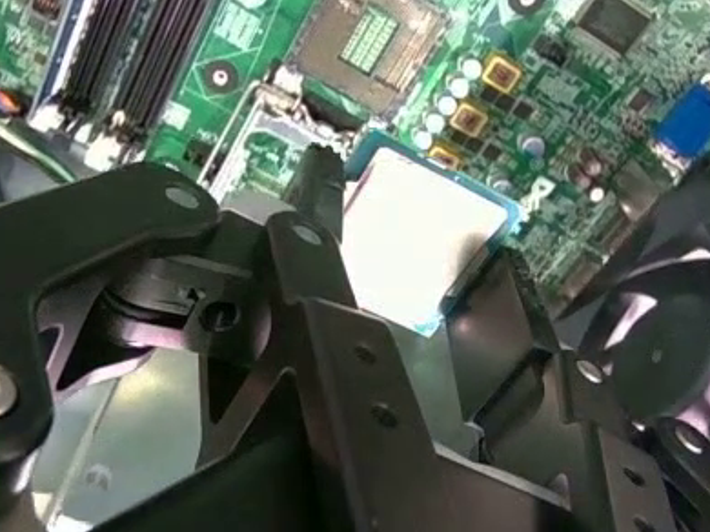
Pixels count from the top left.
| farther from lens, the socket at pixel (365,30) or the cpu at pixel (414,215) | the socket |
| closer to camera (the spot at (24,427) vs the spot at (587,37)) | the spot at (24,427) |
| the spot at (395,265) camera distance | 153 millimetres |
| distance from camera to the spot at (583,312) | 235 millimetres |
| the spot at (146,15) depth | 241 millimetres |
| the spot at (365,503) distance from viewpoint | 67 millimetres |
